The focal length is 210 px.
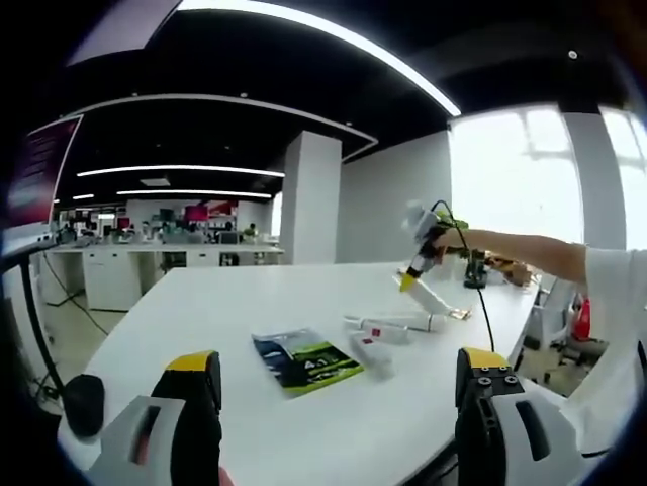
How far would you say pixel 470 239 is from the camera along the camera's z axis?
36.2 cm

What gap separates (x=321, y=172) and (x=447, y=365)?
311.1 cm

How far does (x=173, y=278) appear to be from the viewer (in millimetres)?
676

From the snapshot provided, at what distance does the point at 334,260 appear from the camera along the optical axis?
3.25 m

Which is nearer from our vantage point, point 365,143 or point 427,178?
point 427,178

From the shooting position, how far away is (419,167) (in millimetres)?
2664

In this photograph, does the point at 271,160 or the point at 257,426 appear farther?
the point at 271,160

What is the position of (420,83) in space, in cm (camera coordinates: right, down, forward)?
(84.1, -166.5, 145.0)

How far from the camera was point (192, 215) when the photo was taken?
12.985ft

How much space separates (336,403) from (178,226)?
512.7 cm

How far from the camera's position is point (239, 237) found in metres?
4.20

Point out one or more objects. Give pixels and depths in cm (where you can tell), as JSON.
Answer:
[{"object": "bare forearm", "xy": [526, 253]}, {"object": "flat green-and-black sachet", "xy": [305, 360], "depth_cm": 28.0}, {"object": "wide white table", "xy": [202, 304], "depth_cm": 47.1}, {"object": "white bottle", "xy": [430, 296], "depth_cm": 43.8}]

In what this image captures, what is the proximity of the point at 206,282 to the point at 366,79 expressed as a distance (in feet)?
8.15

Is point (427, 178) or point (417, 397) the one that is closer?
point (417, 397)

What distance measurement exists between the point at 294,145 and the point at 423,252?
127.35 inches

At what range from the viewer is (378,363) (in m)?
0.28

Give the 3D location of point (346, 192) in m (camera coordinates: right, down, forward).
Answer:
(0.261, -1.256, 4.180)

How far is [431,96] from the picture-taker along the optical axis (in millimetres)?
1619
